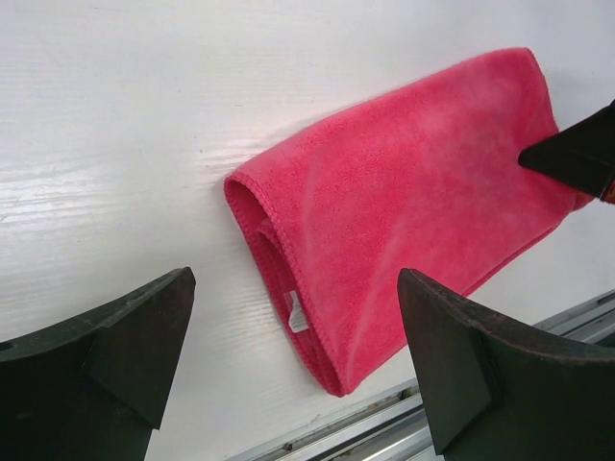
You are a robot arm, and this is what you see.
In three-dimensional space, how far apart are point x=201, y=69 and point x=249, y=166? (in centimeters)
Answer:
6.7
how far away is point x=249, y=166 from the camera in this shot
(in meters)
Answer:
0.213
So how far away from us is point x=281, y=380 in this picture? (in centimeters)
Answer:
24.0
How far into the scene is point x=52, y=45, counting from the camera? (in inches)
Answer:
7.4
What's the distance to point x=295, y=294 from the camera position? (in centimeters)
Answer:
22.5
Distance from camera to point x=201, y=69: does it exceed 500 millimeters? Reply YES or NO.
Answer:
NO
